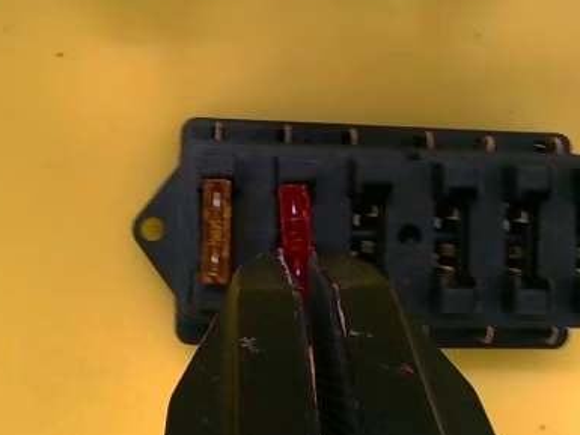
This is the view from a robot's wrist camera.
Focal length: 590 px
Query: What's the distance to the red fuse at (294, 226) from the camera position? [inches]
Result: roughly 4.2in
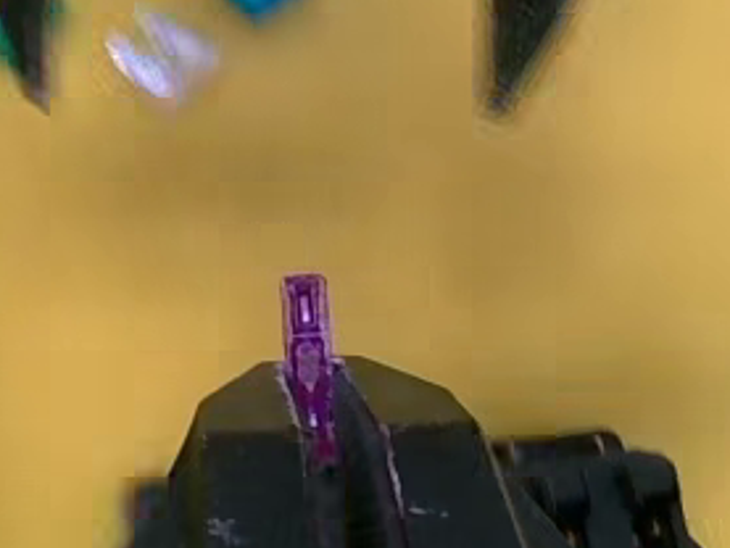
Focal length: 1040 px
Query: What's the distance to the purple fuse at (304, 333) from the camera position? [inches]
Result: roughly 3.9in
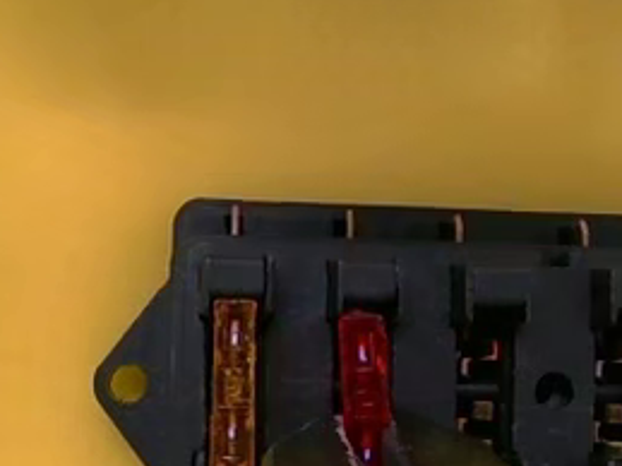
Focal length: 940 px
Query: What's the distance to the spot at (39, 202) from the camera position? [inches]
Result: roughly 5.1in
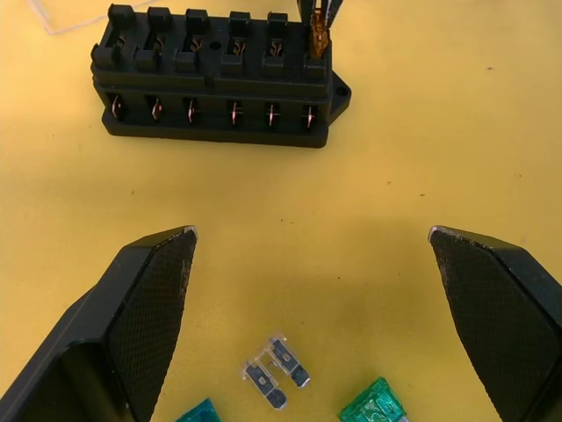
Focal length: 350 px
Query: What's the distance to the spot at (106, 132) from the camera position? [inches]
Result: roughly 5.7in
